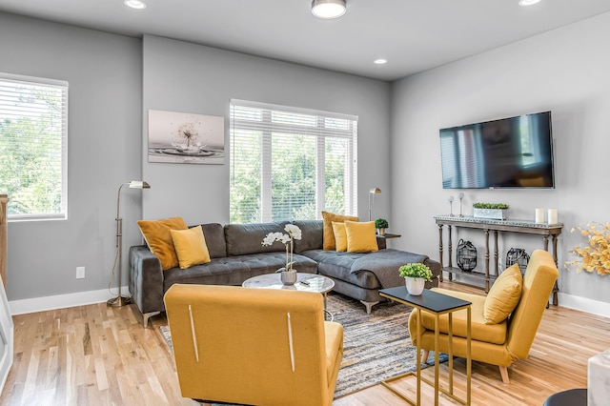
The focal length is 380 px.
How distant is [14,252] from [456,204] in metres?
5.14

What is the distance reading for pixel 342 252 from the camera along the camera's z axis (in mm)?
4648

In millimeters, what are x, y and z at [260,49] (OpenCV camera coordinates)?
(-543, -1888, 4629)

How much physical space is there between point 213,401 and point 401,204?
4638 mm

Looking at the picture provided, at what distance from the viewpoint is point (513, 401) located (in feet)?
7.19

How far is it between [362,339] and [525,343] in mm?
1215

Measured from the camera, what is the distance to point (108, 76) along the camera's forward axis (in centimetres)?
414

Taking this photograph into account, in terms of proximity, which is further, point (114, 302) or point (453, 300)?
point (114, 302)

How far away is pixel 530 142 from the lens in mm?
4133

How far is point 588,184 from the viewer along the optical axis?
151 inches

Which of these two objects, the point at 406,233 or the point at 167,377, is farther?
the point at 406,233

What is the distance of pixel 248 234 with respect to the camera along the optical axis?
14.9 feet

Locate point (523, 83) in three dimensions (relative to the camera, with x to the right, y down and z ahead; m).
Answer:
(2.53, -1.38, 4.37)

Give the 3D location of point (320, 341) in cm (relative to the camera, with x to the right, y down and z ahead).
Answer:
(7, 60, 163)

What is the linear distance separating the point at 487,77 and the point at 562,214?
74.6 inches

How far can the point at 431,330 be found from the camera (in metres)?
2.57

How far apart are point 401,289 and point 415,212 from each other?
3475 mm

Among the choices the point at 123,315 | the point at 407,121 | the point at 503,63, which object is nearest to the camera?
the point at 123,315

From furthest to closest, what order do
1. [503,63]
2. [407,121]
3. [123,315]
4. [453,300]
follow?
[407,121] → [503,63] → [123,315] → [453,300]

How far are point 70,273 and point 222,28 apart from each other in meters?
3.05

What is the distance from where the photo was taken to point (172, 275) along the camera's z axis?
11.4 ft

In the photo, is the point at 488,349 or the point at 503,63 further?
the point at 503,63

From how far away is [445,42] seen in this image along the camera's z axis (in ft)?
14.5
